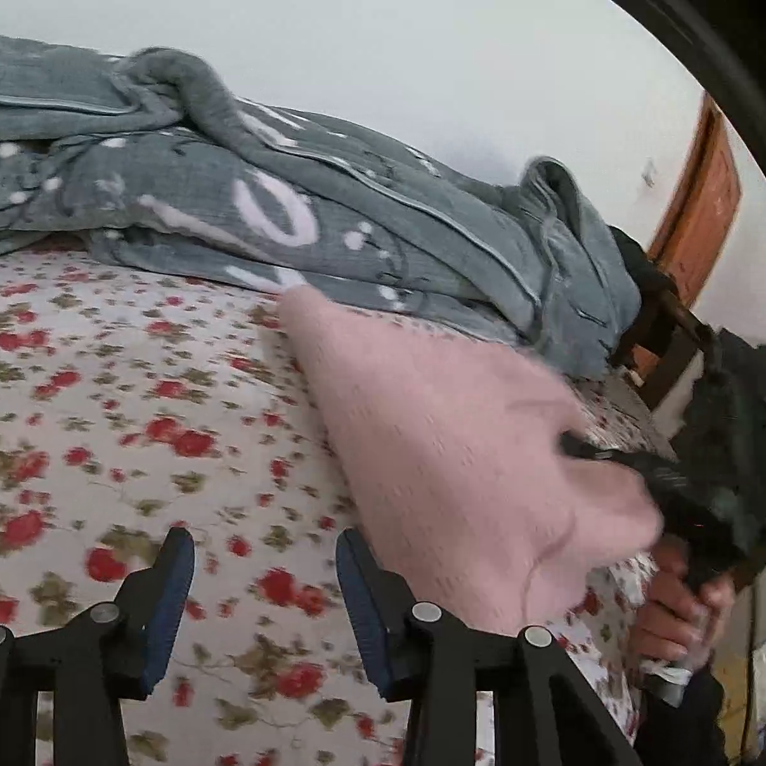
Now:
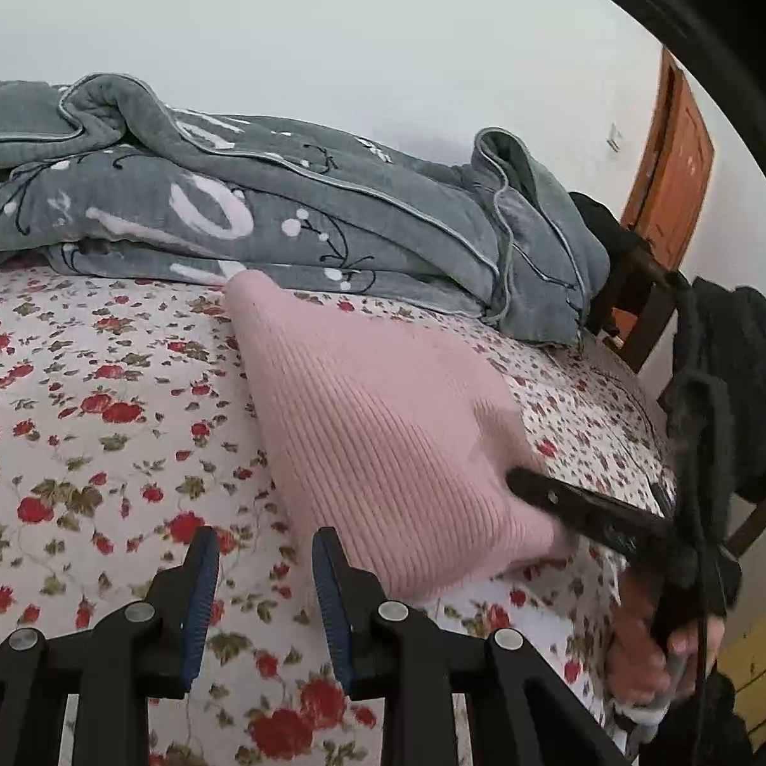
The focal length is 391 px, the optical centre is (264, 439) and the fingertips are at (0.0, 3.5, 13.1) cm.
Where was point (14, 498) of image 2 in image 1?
[75, 546]
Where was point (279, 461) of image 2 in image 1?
[362, 504]
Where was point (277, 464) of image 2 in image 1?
[360, 508]
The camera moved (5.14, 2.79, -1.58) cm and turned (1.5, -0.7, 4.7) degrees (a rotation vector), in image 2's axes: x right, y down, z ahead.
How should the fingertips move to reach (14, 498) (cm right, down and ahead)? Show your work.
In image 1: (75, 546)
Lens distortion: too large to triangulate
Depth ≈ 16.8 cm
Right of the camera ≈ -12.8 cm
Down from the camera ≈ 3.0 cm
Offset = (right, down, depth) - fingertips = (-12.8, 3.0, 16.8) - (0.0, 3.5, 13.1) = (-12.8, -0.5, 3.7) cm
Would closing now pinch that exact spot? no
